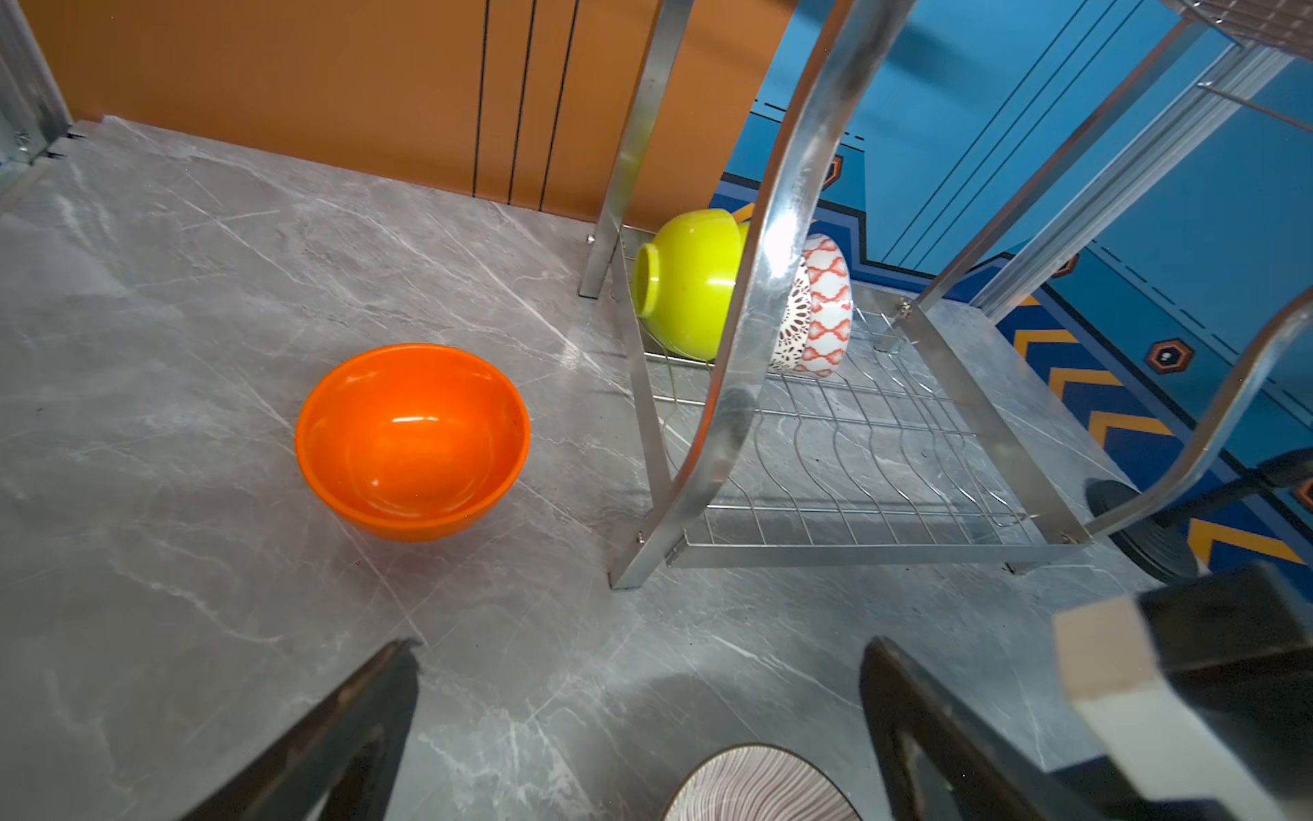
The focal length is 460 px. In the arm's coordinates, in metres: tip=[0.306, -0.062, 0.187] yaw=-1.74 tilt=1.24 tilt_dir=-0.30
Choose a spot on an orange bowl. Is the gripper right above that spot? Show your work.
Orange bowl: at (412, 425)
Spot straight below the gripper: (518, 771)
Error right in the picture: about -0.093 m
Error up in the picture: about 0.150 m
Picture right, in the arm's axes = (cos(yaw), sin(yaw)) = (cos(-1.74), sin(-1.74)) = (-0.168, -0.986)
Picture up, in the arm's axes = (-sin(yaw), cos(yaw)) = (0.986, -0.168)
Move = error right * picture right + error up * picture up = -0.093 * (-0.168, -0.986) + 0.150 * (0.986, -0.168) = (0.164, 0.066) m
Goal = tip + move = (0.306, -0.062) + (0.164, 0.066) = (0.470, 0.004) m
Distance to move = sqrt(0.164^2 + 0.066^2) = 0.177 m
Lined up (within 0.02 m)? 0.177 >= 0.02, so no
